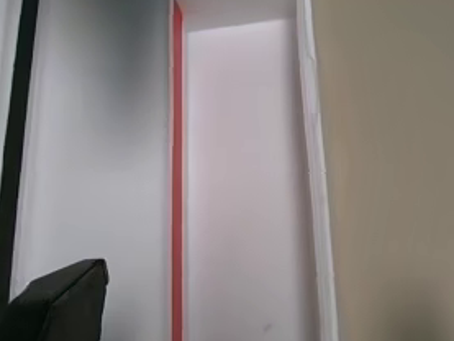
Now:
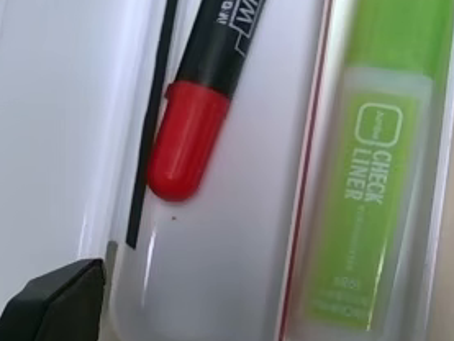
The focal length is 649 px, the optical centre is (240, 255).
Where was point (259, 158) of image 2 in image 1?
[129, 248]
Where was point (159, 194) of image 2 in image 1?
hidden
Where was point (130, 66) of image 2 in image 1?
out of view
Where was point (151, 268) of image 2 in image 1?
out of view
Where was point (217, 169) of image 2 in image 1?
hidden
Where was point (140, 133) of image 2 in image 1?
out of view
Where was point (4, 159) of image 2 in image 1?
out of view
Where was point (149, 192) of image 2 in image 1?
hidden
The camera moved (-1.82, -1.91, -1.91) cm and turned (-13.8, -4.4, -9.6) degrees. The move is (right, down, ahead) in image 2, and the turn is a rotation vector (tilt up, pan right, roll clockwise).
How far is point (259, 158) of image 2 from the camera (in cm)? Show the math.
Same point in image 1: (129, 248)
Lens distortion: small
Without the rotation = (129, 248) rotated by (13.8, 4.4, 9.6) degrees = (193, 75)
Shift in y = 75 - 158 = -83 px
Pixels from centre = 75 - 255 = -180 px
Depth = (focal length * move down - pixels from centre * move ahead) / shift = (649 * (-1.91) - (-180) * (-1.91)) / (-83) = (-1239.59 - 343.8) / (-83) = -1583.39 / (-83) = 19.1 cm
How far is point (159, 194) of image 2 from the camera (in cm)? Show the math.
Same point in image 1: hidden, so can't triangulate
Estimated depth ≈ 18.6 cm
